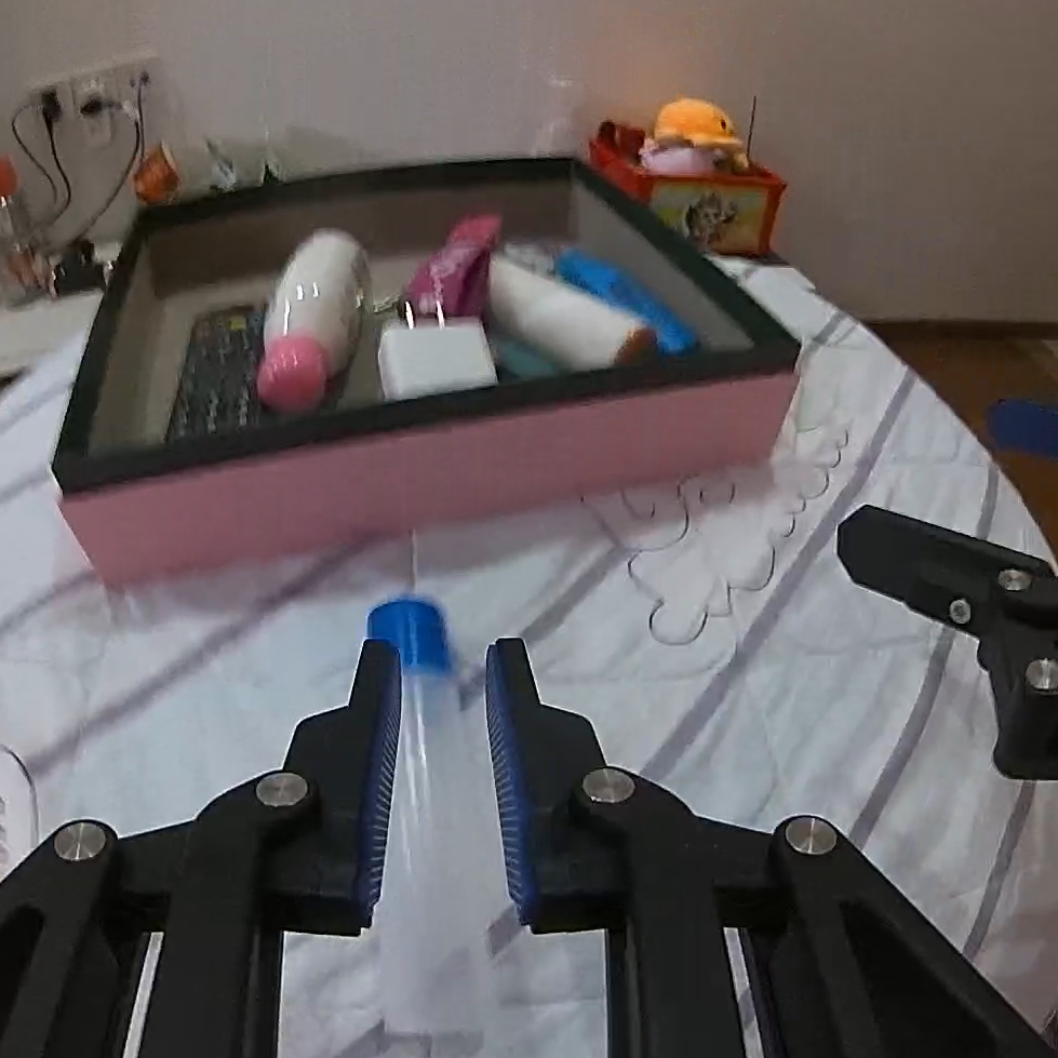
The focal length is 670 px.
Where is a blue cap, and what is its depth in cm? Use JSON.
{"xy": [406, 623], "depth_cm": 19.1}
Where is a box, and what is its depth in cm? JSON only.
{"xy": [364, 466], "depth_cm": 21.7}
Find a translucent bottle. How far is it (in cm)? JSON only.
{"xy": [442, 885], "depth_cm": 15.4}
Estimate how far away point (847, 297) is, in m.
1.454
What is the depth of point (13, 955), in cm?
4.7
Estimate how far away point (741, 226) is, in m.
1.066
